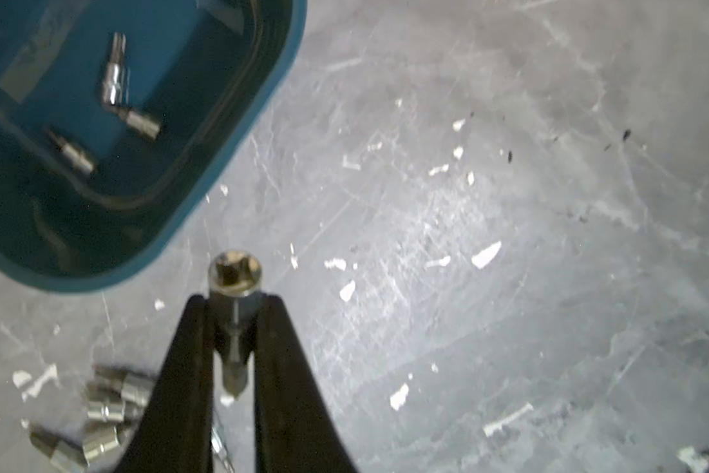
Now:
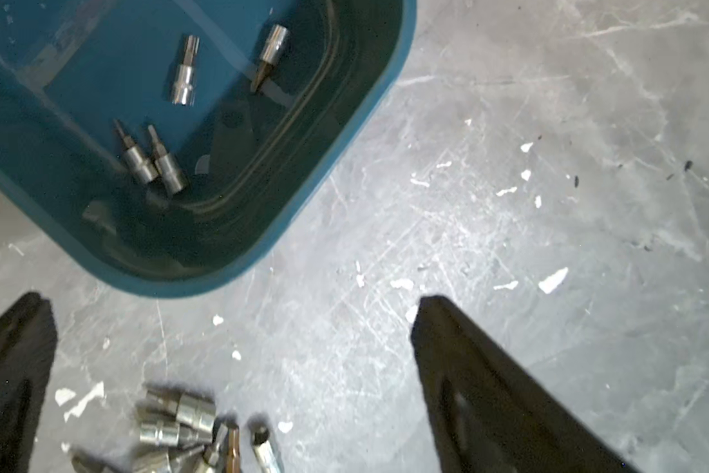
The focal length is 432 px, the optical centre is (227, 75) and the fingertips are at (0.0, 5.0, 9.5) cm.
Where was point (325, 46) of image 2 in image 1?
[251, 34]
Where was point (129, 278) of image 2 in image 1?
[54, 279]
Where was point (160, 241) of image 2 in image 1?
[92, 239]
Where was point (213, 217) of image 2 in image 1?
[143, 210]
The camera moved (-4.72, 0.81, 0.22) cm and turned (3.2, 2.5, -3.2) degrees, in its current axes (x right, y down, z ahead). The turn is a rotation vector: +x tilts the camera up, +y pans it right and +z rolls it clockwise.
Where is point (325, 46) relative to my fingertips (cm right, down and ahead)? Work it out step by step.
Same point in image 1: (251, 34)
Lens distortion: small
Corrected for the turn = (251, 34) rotated by (-3.2, -2.5, 3.2) degrees = (234, 59)
Parallax in x = 234 - 325 = -91 px
Pixels from centre = 234 - 227 = 7 px
Depth = (focal length * move right - pixels from centre * move ahead) / parallax = (432 * (-4.72) - 7 * 0.22) / (-91) = (-2039.04 - 1.54) / (-91) = -2040.58 / (-91) = 22.4 cm
Right of the camera = (x - centre x) * depth / focal length = (325 - 227) * 22.4 / 432 = 5.1 cm
Down from the camera = (y - centre y) * depth / focal length = (46 - 75) * 22.4 / 432 = -1.5 cm
From the fingertips = (right, down, depth) - fingertips = (5.1, -1.5, 22.4) - (0.0, 5.0, 9.5) = (5.1, -6.5, 12.9) cm
If I closed now, would that point be between the fingertips? no
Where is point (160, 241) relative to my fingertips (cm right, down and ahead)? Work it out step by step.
Same point in image 1: (92, 239)
Lens distortion: small
Corrected for the turn = (92, 239) rotated by (-3.2, -2.5, 3.2) degrees = (58, 261)
Parallax in x = 58 - 160 = -102 px
Pixels from centre = 58 - 227 = -169 px
Depth = (focal length * move right - pixels from centre * move ahead) / parallax = (432 * (-4.72) - (-169) * 0.22) / (-102) = (-2039.04 - (-37.18)) / (-102) = -2001.86 / (-102) = 19.6 cm
Right of the camera: about -3.1 cm
Down from the camera: about 7.1 cm
From the fingertips = (right, down, depth) - fingertips = (-3.1, 7.1, 19.6) - (0.0, 5.0, 9.5) = (-3.1, 2.1, 10.1) cm
If I closed now, would that point be between the fingertips? no
